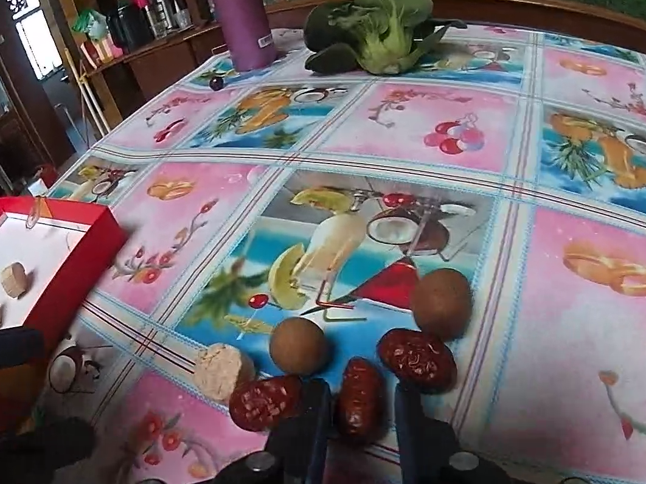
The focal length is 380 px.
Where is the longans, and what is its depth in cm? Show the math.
Position in the image: (301, 347)
Edge pixels: (276, 325), (322, 370)
Span in the image = √((322 − 276)² + (370 − 325)²) = 64 px
Real span ≈ 2.3 cm
Distance = focal length × real span / span in the image = 380 × 2.3 / 64 = 13.7 cm
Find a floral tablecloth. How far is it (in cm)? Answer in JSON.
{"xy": [610, 307], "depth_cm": 13.7}
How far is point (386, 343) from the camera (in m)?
0.13
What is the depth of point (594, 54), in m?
0.31
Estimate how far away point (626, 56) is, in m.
0.29
